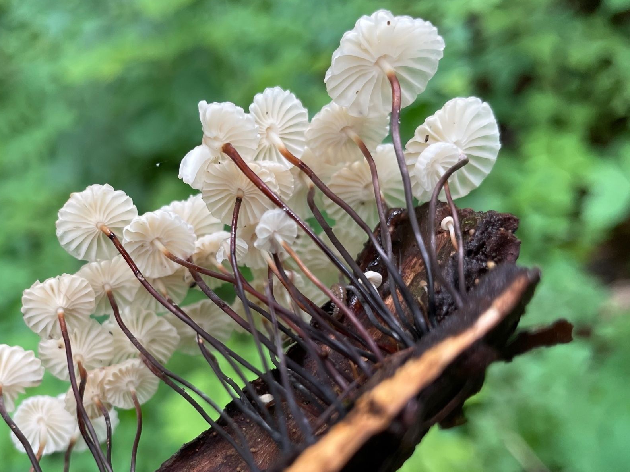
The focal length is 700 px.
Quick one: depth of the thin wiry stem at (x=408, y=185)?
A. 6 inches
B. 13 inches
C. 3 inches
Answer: C.
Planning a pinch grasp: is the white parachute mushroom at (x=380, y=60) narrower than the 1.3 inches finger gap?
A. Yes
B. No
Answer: A.
